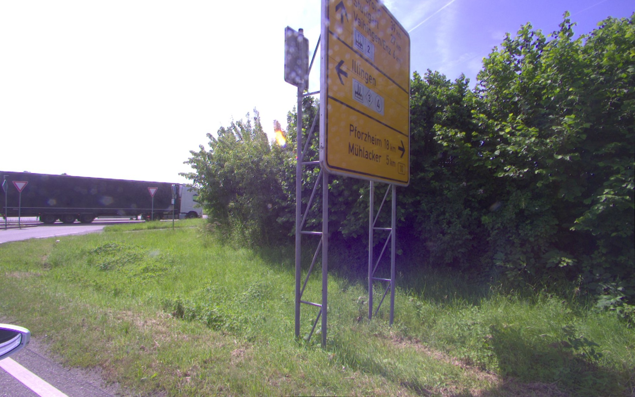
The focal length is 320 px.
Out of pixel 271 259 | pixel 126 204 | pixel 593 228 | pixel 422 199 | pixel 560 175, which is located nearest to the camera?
pixel 593 228

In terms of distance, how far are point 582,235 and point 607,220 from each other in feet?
4.38

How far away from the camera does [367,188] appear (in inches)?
290

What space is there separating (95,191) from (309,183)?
94.1 feet

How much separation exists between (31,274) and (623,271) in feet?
39.4

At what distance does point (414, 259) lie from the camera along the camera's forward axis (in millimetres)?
7863

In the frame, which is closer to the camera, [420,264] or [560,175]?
[560,175]

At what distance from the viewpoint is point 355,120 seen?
13.6ft

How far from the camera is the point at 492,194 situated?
707 centimetres

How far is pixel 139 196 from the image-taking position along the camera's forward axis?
85.2 ft

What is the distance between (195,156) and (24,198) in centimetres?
2010

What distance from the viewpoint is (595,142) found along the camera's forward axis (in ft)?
19.6

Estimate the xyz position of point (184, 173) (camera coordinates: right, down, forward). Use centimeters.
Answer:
(-638, -141, 1553)

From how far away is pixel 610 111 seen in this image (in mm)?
5261

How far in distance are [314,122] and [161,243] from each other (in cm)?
1146

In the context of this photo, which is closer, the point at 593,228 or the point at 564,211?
the point at 593,228

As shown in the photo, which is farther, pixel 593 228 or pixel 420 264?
pixel 420 264

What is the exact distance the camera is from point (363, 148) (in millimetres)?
4303

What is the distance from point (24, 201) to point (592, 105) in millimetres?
34544

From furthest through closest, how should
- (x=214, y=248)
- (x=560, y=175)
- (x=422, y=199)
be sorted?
1. (x=214, y=248)
2. (x=422, y=199)
3. (x=560, y=175)

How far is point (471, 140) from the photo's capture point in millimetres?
8220

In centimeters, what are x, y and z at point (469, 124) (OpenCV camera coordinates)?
(351, -178, 749)

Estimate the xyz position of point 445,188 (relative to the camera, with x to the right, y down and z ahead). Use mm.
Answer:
(2876, -341, 7336)
